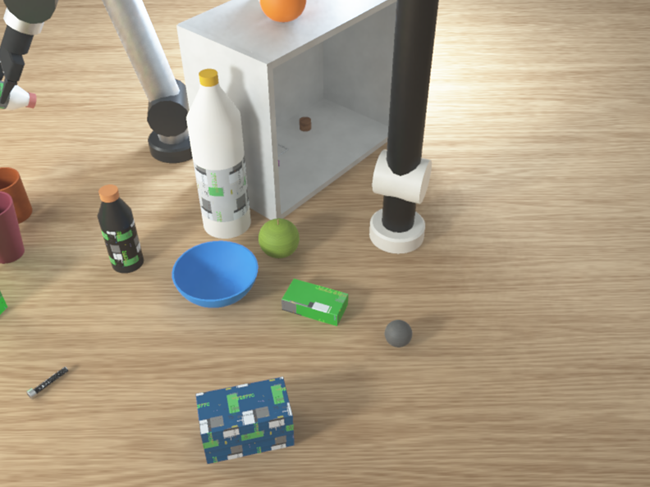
Q1. Calculate the distance from the ball at (398, 333) to the bottle at (119, 231). [feet] Answer in a sentence.
A1. Measured in 3D, the distance from the ball at (398, 333) to the bottle at (119, 231) is 1.6 ft.

Q2. Estimate depth: the spot at (191, 29). [feet] Answer in a sentence.
A2. From where the picture was taken, the spot at (191, 29) is about 3.8 ft away.

Q3. The spot at (319, 90) to the mug at (15, 192), how far? [feet] Answer in a sentence.
A3. The spot at (319, 90) and the mug at (15, 192) are 2.3 ft apart.

Q4. Which is further into the scene, the mug at (15, 192) or the ball at (398, 333)? Answer in a sentence.
A4. In this photo, of the mug at (15, 192) and the ball at (398, 333), the more distant one is the mug.

Q5. Give the depth of the box at (315, 302) relative to the camera. [feet] Answer in a sentence.
A5. In camera coordinates, the box at (315, 302) has a depth of 3.6 ft.

Q6. So how far away from us is the bottle at (119, 231) in this picture? [feet] Answer in a sentence.
A6. The bottle at (119, 231) lies at roughly 3.7 ft from the camera.

Q7. What is the distance between the camera and the spot at (634, 114)? [feet] Answer in a sentence.
A7. Along the camera's viewing axis, the spot at (634, 114) is 5.1 ft out.

